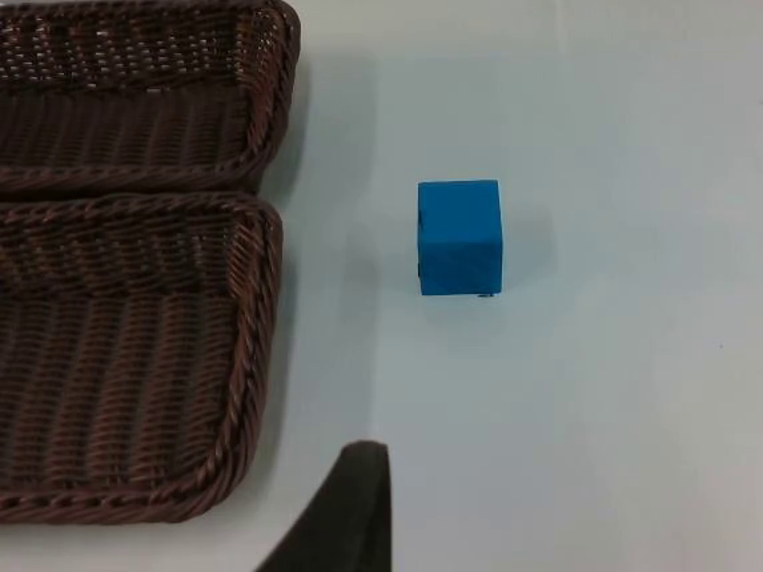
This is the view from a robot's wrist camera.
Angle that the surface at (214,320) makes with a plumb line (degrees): 89
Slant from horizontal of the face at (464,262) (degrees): 88
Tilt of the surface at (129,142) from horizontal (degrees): 1
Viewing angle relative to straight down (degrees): 40
